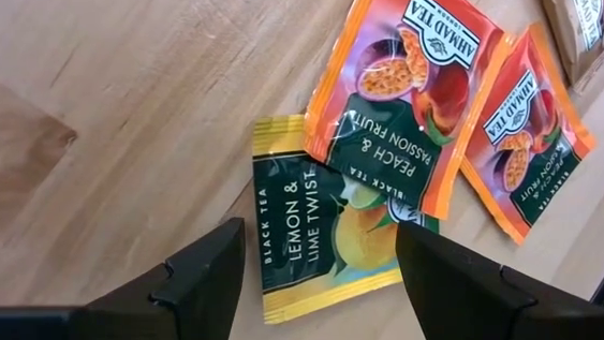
If you measured straight from the surface at (111, 266) to the surface at (521, 20) with a ruler, what would you get, in centimetres? 16.7 centimeters
distance camera the surface at (509, 261)
(in centimetres) 16.9 centimeters
What's the distance to the surface at (111, 266) from the camera position, in centimetres? 9.3 centimeters
Give me the direct distance from the surface at (158, 77) to the surface at (509, 261). (in centimetres) 17.4 centimeters
Say which is nearer to the lens: the surface at (521, 20) or the surface at (158, 77). the surface at (158, 77)
Using depth, how far is the surface at (113, 124) from the surface at (357, 176), in centimetres? 7.3 centimeters
